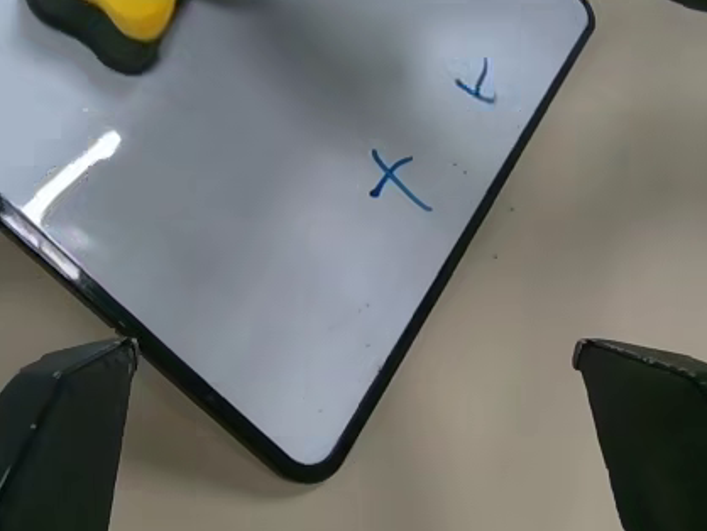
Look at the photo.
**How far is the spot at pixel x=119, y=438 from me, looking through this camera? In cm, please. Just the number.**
10

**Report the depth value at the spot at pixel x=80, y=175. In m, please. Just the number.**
0.13

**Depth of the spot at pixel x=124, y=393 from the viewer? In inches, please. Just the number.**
4

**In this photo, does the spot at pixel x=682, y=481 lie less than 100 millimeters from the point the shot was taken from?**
Yes.

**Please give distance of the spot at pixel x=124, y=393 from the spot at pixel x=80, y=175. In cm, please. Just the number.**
5

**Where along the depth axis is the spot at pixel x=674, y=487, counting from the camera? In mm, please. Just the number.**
79

